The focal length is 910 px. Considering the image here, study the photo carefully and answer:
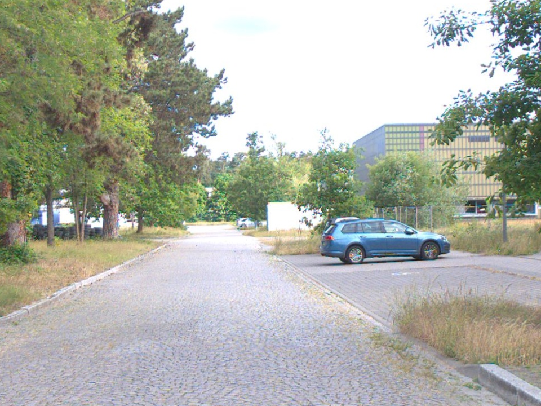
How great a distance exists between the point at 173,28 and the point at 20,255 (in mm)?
31030

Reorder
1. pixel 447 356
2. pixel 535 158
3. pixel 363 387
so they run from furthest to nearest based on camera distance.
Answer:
pixel 535 158 → pixel 447 356 → pixel 363 387

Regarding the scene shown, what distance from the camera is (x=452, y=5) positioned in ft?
37.5

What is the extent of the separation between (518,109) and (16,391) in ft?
21.9

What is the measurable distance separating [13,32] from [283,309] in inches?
245

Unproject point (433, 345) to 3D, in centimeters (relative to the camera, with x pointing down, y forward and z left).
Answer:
(168, 1133, -201)

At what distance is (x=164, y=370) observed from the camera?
9171 millimetres

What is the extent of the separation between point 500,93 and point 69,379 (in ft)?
19.8

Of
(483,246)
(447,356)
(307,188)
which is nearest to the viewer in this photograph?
(447,356)

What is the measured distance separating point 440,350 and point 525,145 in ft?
9.88

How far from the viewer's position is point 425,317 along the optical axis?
480 inches

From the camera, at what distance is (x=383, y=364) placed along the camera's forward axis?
963cm

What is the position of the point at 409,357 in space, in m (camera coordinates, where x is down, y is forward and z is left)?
(1.62, 10.12, -1.53)

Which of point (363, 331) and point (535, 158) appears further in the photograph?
point (363, 331)

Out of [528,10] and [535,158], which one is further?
[535,158]

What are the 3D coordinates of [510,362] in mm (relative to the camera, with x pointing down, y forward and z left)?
(1479, 8966, -2336)

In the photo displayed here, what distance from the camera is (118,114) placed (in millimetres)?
37477

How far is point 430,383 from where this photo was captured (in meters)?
8.45

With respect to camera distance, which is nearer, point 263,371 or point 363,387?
point 363,387

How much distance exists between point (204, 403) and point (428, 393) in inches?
78.0

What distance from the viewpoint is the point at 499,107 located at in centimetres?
1119

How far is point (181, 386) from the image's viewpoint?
818cm

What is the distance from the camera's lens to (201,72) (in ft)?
176
